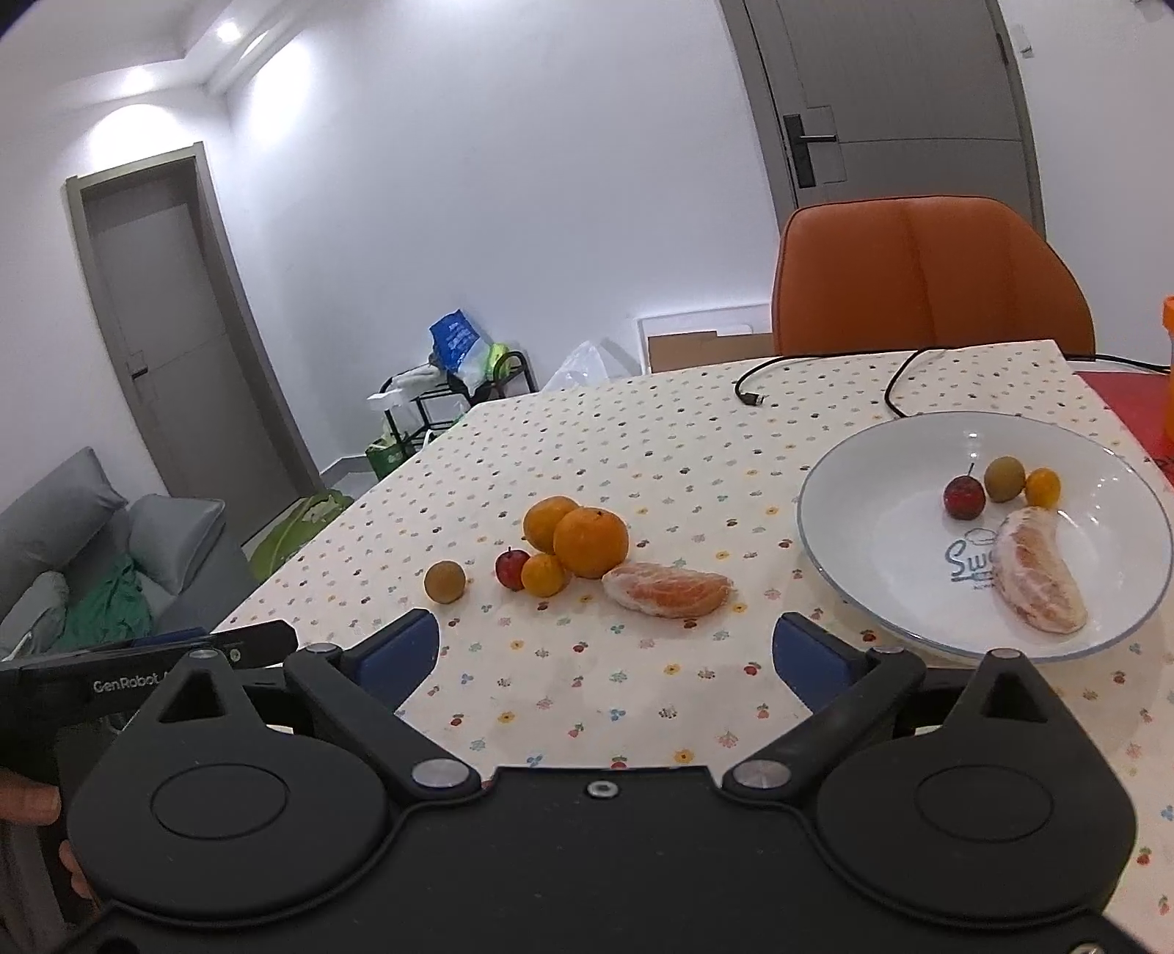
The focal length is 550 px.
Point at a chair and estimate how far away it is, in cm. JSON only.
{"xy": [931, 278], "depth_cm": 60.9}
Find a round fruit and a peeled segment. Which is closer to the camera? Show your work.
Round fruit: pixel (444, 581), depth: about 32.8 cm
Peeled segment: pixel (668, 588), depth: about 26.7 cm
Compare the depths: 26.7 < 32.8
Answer: peeled segment
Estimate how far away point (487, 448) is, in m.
0.551
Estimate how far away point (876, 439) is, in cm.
30.5
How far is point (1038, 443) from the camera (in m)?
0.258
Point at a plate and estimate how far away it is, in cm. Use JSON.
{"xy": [842, 529], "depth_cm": 26.6}
